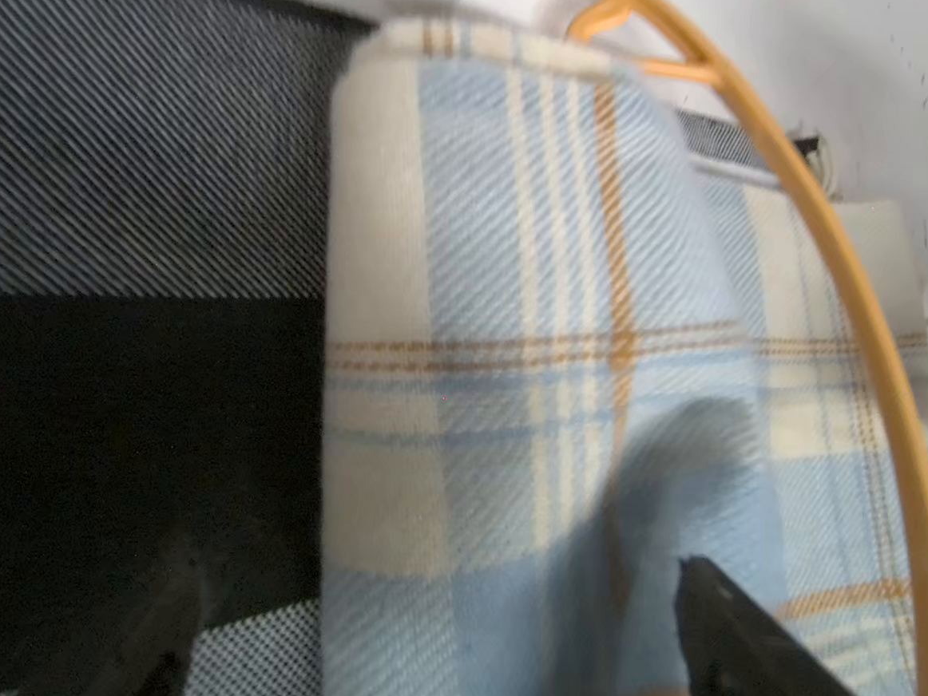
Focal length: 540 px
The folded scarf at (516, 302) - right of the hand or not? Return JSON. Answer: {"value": true}
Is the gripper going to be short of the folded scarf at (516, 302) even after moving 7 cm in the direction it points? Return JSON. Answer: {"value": false}
